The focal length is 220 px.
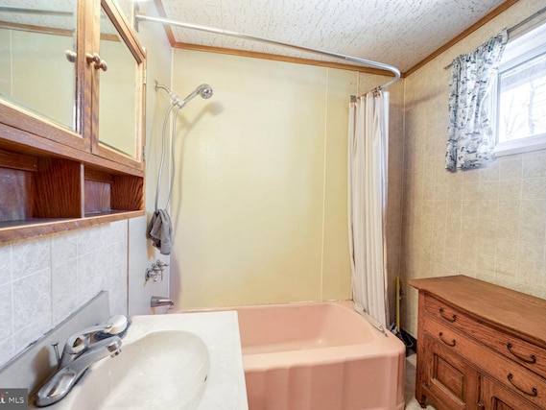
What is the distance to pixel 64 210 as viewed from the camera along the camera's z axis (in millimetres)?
517

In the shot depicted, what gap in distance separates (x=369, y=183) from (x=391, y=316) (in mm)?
1259

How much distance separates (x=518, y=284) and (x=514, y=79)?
47.3 inches

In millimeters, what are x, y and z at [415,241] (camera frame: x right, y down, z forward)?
(1211, 312, 1930)

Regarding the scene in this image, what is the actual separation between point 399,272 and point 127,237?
7.12ft

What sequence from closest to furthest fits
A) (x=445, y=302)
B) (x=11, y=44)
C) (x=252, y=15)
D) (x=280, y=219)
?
(x=11, y=44), (x=445, y=302), (x=252, y=15), (x=280, y=219)

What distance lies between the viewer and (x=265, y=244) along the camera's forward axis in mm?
1891

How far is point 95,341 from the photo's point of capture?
0.72 m

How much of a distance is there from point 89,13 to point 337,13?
1.46m

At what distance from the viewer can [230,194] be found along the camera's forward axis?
5.99 ft

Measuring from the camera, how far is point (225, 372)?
650mm

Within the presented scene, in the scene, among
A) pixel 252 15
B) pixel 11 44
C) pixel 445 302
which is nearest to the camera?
pixel 11 44

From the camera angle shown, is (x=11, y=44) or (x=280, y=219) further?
(x=280, y=219)

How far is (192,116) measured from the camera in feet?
5.68

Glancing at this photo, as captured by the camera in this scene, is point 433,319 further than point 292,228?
No

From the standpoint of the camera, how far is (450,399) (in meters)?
1.17

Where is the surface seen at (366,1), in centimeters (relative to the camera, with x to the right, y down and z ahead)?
(55, -120, 134)

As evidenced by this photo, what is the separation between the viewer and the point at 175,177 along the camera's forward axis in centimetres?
174

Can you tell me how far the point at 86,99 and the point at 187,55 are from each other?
5.05ft

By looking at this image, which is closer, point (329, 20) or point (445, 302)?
point (445, 302)

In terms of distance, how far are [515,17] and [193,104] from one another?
2.05 m

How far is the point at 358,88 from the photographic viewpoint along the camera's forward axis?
6.61 ft

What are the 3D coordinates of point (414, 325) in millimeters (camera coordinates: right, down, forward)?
(1184, 1021, 1912)
